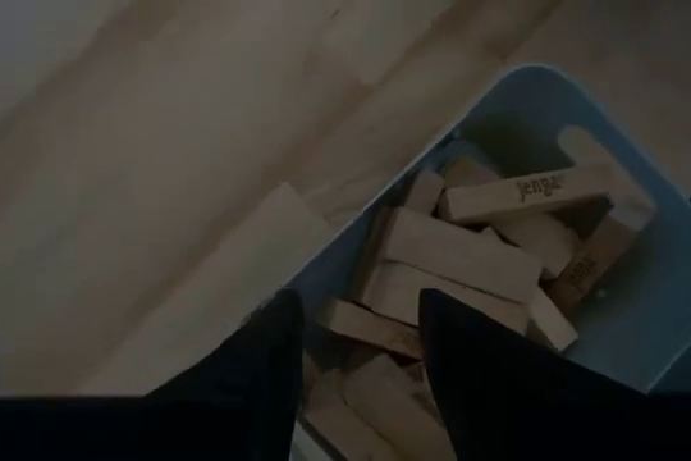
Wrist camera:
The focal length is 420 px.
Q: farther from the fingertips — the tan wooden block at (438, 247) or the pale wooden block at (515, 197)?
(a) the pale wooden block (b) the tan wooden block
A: (a) the pale wooden block
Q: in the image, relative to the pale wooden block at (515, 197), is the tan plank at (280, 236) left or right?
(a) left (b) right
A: (a) left
